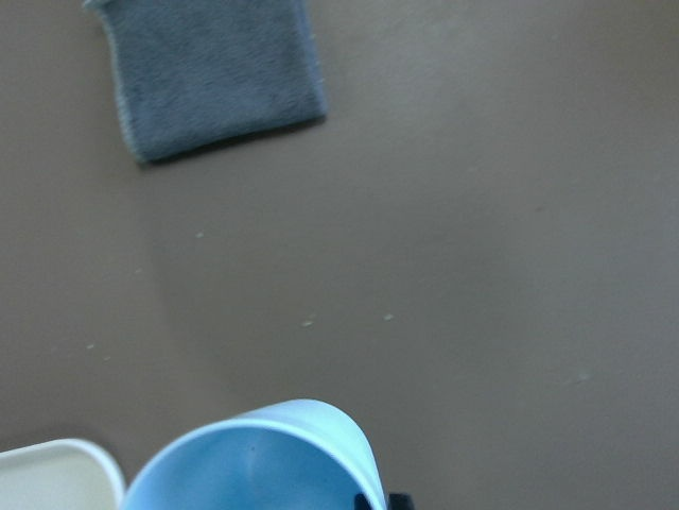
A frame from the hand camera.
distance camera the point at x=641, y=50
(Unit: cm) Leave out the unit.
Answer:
27.6
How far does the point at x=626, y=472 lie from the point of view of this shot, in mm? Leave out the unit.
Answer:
251
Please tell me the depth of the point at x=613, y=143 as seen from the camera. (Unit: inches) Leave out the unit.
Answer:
10.7
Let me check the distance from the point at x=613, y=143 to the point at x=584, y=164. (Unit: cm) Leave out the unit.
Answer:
2.0
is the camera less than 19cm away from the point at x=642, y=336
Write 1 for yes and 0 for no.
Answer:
0
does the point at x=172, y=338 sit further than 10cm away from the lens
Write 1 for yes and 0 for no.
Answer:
1
